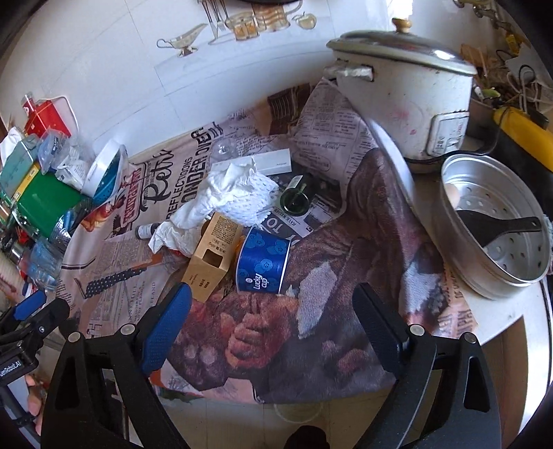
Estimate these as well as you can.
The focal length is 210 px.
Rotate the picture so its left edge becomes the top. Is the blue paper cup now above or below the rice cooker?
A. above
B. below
A
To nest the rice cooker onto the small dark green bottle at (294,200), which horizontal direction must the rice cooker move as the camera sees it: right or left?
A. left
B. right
A
